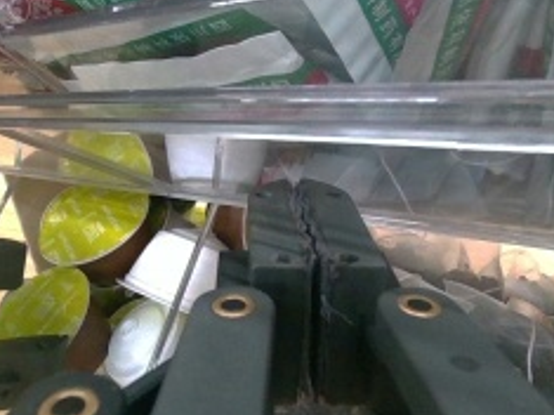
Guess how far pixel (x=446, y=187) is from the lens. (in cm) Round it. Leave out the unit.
10
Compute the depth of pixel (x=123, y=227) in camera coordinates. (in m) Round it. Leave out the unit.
0.22
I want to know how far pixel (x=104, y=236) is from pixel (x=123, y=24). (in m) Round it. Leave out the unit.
0.13
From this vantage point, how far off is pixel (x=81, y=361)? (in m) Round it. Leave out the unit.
0.19
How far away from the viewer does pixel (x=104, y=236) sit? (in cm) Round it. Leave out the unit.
22
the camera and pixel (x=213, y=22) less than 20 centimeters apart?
Yes.
